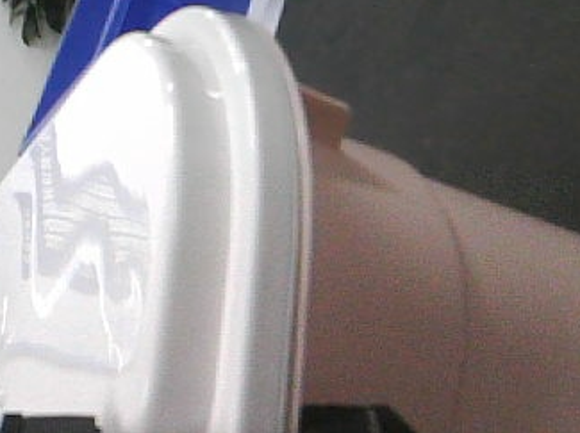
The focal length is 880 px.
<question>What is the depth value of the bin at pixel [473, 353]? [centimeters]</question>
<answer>It's about 14.9 cm away.</answer>
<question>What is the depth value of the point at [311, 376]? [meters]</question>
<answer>Looks like 0.134 m.</answer>
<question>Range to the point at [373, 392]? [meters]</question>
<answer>0.137 m.</answer>
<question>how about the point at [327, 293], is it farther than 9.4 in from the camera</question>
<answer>No</answer>
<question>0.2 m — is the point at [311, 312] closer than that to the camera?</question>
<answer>Yes</answer>
